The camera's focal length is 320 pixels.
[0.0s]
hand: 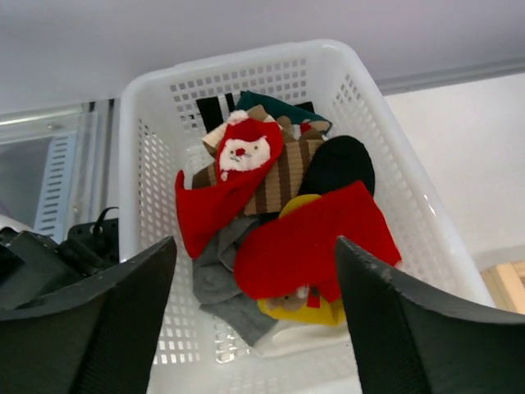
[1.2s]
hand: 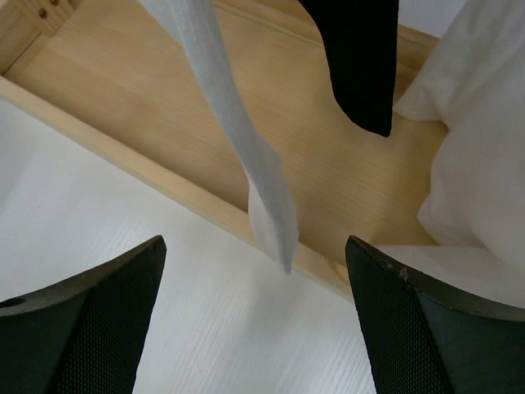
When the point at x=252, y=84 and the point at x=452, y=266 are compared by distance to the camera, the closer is the point at x=452, y=266.
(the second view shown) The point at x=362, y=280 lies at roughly 130 mm from the camera.
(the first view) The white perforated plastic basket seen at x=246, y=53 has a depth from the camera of 366 mm.
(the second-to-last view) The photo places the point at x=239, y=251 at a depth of 335 mm.
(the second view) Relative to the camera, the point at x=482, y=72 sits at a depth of 210 mm.
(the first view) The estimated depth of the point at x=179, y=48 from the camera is 436 mm.
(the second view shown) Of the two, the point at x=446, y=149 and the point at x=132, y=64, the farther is the point at x=132, y=64.
